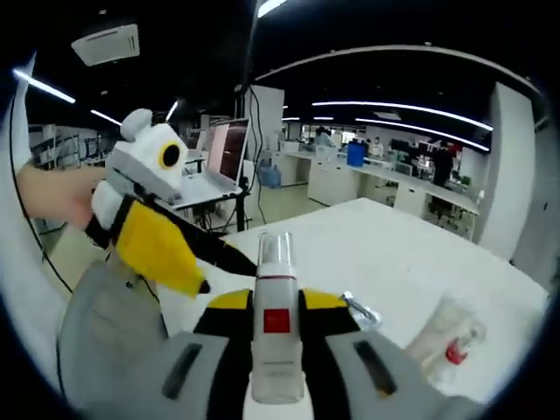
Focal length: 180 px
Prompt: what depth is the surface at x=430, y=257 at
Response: 477 mm.

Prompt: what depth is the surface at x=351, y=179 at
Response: 2605 mm.

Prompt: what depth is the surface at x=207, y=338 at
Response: 54 mm.

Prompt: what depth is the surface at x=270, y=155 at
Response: 3958 mm.

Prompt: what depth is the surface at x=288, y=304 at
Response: 97 mm.

